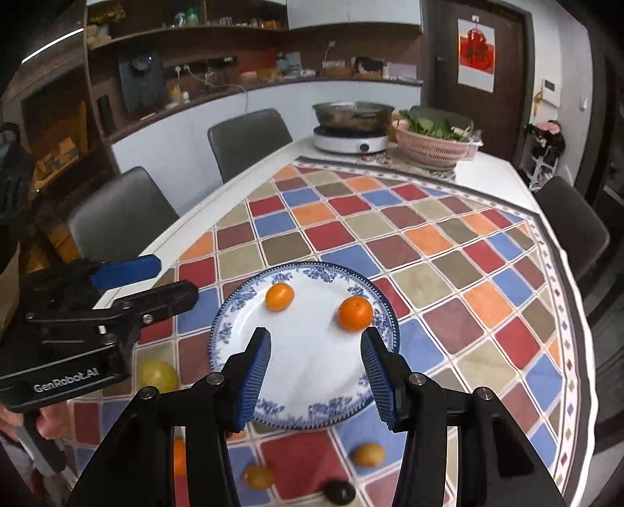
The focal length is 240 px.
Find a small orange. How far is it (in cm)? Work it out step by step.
Position in the image: (356, 310)
Endpoints: (337, 313), (373, 313)
Apparent size = 373 - 337 = 36 px
Actual size ≈ 3.8 cm
Depth = focal length * actual size / apparent size = 240 * 3.8 / 36 = 25.3 cm
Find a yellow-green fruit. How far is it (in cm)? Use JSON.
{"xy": [156, 374], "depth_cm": 19.8}
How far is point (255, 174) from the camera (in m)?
0.61
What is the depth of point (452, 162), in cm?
53.9
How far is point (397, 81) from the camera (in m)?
1.27
